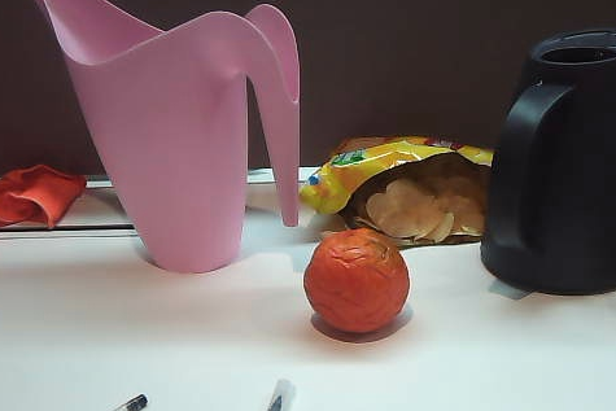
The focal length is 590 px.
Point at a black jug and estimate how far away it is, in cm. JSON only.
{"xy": [575, 182], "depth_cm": 41.4}
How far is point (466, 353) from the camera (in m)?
0.396
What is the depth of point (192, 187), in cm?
47.9
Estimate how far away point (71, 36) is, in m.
0.494
